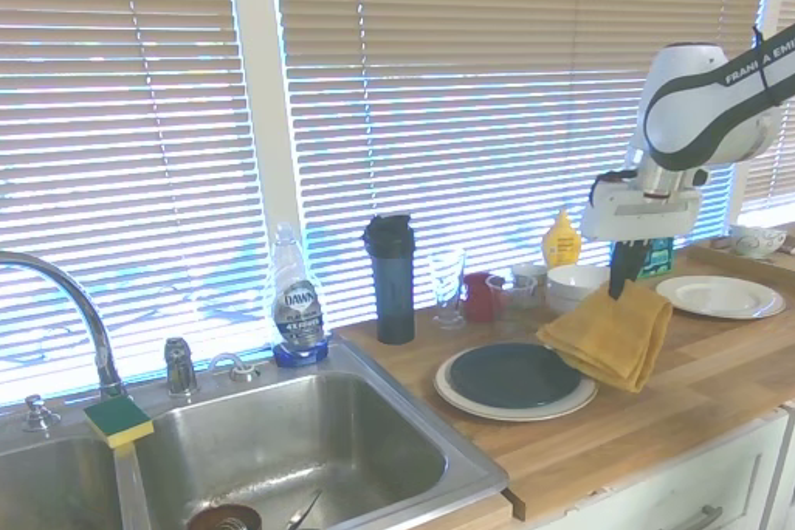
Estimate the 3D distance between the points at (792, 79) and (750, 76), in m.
0.040
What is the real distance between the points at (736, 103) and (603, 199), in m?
0.212
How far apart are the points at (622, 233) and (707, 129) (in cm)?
21.8
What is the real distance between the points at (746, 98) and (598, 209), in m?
0.232
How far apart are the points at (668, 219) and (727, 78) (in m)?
0.274
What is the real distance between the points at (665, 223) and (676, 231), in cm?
3.1
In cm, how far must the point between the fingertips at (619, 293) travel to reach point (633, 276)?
3.5
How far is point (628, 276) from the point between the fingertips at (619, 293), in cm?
3.6
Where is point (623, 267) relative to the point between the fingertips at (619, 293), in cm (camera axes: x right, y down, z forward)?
-0.6, -3.5, -4.0
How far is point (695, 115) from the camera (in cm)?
66.6
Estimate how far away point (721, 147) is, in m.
0.694
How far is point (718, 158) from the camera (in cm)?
71.5
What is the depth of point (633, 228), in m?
0.873
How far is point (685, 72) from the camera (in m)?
0.758
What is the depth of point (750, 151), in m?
0.734
